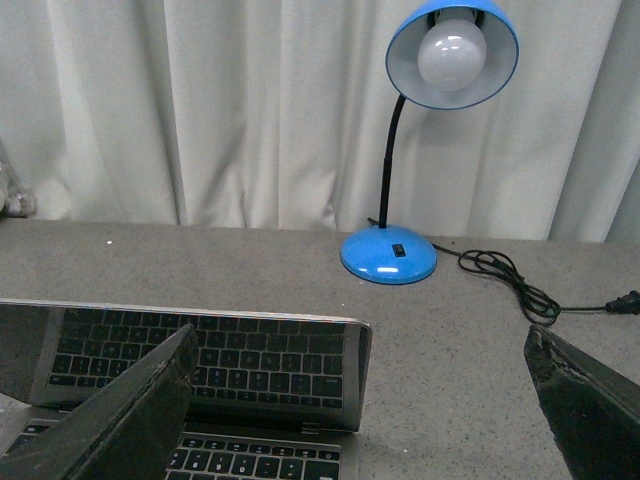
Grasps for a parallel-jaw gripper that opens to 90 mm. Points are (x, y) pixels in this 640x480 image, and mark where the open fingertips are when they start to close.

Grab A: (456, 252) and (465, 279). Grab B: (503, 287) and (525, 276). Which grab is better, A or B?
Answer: B

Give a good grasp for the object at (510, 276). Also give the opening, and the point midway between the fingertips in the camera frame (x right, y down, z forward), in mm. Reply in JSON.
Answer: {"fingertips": [[502, 289], [526, 275]], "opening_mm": 54, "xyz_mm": [259, 50, 531]}

